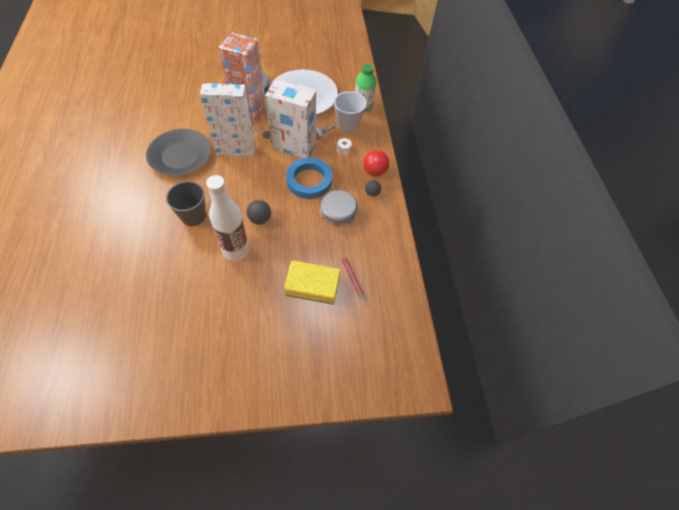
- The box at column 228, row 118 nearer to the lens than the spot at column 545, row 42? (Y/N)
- Y
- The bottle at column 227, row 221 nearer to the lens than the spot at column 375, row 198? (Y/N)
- Y
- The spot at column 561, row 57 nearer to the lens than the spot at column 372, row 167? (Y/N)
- N
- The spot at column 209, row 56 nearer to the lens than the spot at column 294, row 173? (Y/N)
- N
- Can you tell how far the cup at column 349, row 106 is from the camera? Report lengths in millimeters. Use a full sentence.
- In this image, the depth of the cup at column 349, row 106 is roughly 1154 mm.
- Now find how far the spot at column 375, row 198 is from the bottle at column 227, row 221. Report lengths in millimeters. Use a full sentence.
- Measured in 3D, the distance from the bottle at column 227, row 221 to the spot at column 375, row 198 is 386 mm.
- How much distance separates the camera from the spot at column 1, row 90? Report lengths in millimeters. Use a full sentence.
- Judging by eye, the spot at column 1, row 90 is 1178 mm from the camera.
